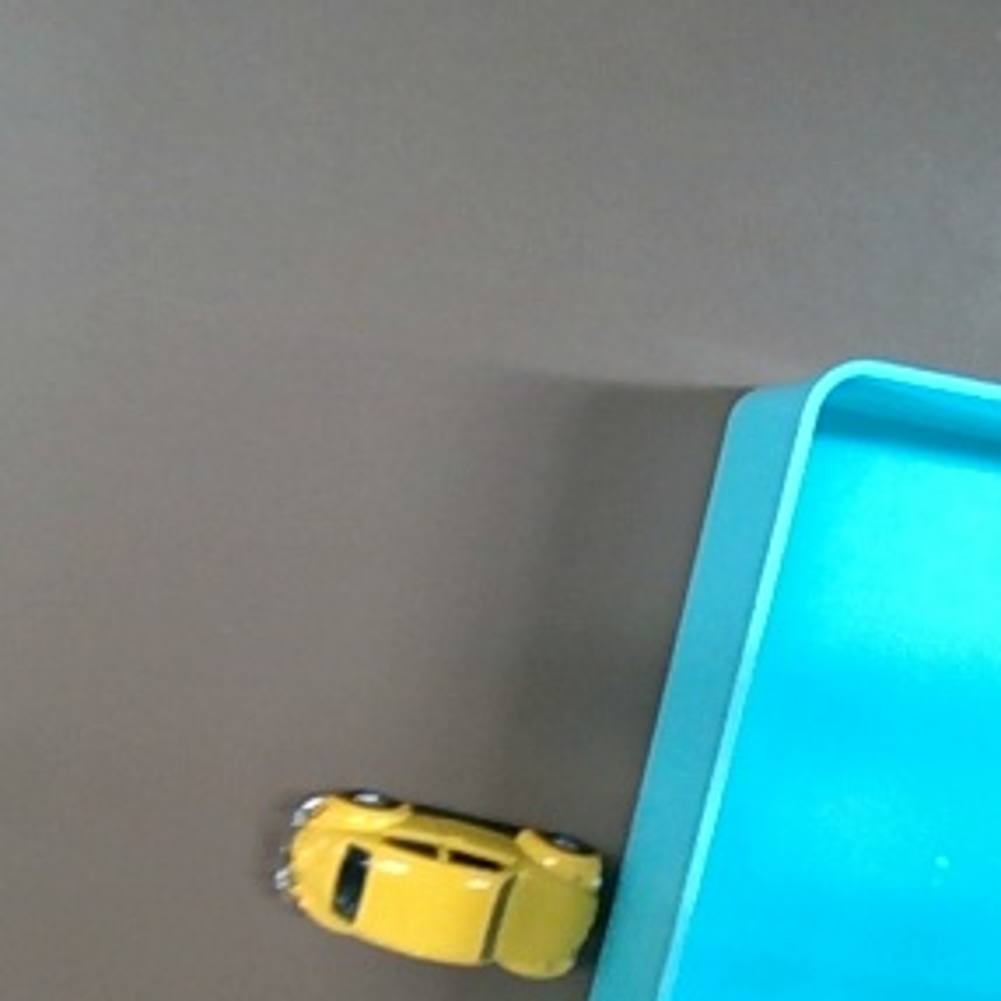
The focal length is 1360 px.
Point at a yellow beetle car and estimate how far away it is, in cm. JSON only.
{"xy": [428, 883], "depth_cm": 44.2}
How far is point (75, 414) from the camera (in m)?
0.44
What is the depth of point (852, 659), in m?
0.46
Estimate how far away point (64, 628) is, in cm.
45.5
